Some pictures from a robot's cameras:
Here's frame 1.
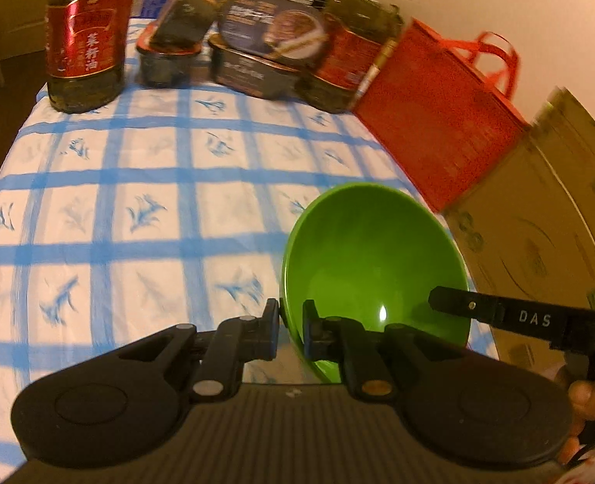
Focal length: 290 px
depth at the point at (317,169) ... 48.8 cm.
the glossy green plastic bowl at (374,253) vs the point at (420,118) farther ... The point at (420,118).
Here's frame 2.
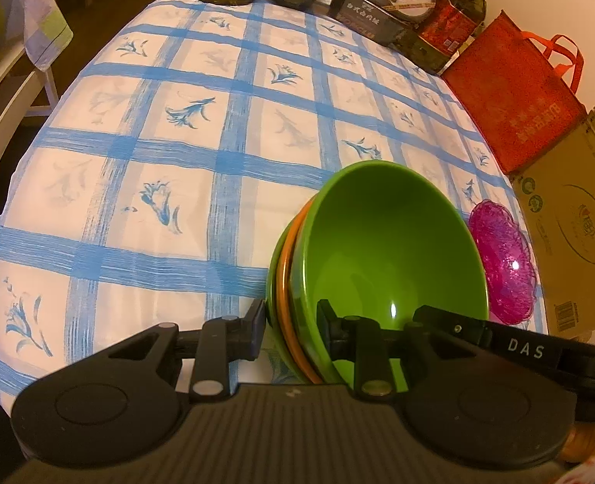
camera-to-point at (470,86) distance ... 55.9 cm.
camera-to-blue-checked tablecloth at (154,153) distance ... 24.0 cm.
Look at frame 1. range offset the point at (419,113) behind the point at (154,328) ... 25.1 cm.
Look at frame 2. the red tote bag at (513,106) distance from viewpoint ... 47.2 cm.
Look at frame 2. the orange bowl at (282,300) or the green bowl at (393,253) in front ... The orange bowl.
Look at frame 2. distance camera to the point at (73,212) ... 18.9 cm.
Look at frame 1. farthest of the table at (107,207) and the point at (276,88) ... The point at (276,88).
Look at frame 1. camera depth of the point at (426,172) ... 55.9 cm.
